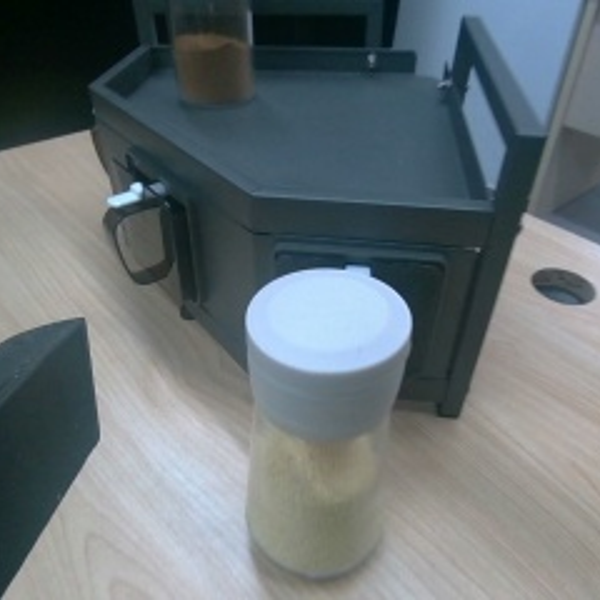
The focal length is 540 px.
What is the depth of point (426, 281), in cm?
27.8
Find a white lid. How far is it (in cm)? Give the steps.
Pixel: (328, 318)
Opposite edges: (328, 271), (328, 438)
Apparent size = 438 - 271 = 167 px
Real size: about 6.5 cm
Depth = focal length * real size / apparent size = 540 * 6.5 / 167 = 21.0 cm
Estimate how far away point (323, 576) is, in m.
0.263
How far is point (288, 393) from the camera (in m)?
0.190
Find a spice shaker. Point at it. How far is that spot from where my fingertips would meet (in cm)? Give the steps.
Where the fingertips would meet: pixel (346, 341), depth: about 11.2 cm
Spice shaker: pixel (211, 31), depth: about 38.6 cm
Forward = object depth - fingertip depth = 38.6 - 11.2 = 27.4 cm
Right of the fingertips: about -7.4 cm
Down from the fingertips: about -20.2 cm
Straight-line distance = sqrt(forward^2 + right^2 + down^2) = sqrt(27.4^2 + (-7.4)^2 + (-20.2)^2) = 34.8 cm
